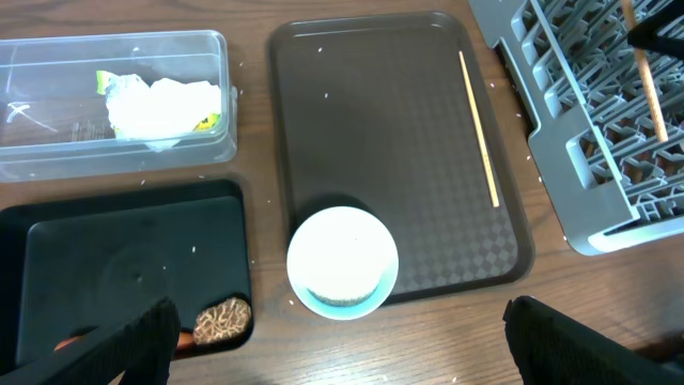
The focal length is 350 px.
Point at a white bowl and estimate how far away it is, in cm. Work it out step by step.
Location: (343, 234)
Edges: (343, 206), (343, 319)
Size in the image = 319 − 206 = 113 px
Real size ≈ 12.1 cm
Depth = focal length × real size ÷ size in the image = 350 × 12.1 ÷ 113 = 37.5 cm
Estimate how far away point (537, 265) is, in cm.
43.9
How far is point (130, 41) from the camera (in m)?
0.39
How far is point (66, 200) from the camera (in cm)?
40.9
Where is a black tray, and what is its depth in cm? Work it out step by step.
Location: (378, 151)
Edges: (281, 173), (499, 136)
Size in the image = √((499 − 281)² + (173 − 136)²) = 221 px
Real size ≈ 30.5 cm
Depth = focal length × real size ÷ size in the image = 350 × 30.5 ÷ 221 = 48.3 cm
